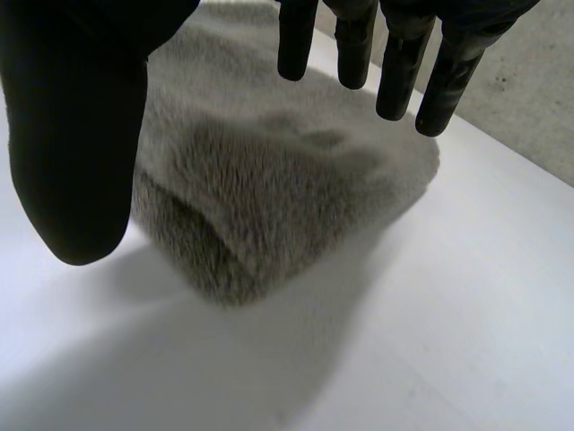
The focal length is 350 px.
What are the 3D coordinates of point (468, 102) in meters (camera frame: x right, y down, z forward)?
(0.306, -0.181, 0.580)

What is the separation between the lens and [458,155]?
0.480 metres

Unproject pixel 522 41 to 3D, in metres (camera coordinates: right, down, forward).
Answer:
(0.353, -0.252, 0.517)

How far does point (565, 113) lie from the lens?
0.513 m

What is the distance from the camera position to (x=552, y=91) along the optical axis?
20.24 inches

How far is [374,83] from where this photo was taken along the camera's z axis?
1.845 feet

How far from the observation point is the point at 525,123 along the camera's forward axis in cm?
54.4

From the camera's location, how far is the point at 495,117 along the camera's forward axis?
1.854 feet

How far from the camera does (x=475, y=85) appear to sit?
568 mm

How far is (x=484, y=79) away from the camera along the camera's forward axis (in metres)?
0.559

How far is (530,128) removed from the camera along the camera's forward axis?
1.782 ft

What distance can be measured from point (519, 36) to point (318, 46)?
0.301 metres

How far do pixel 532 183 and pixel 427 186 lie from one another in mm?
207

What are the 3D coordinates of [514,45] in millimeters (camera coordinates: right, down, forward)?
(345, -250, 524)

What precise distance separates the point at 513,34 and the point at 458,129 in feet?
0.513

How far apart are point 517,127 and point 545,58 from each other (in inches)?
3.91
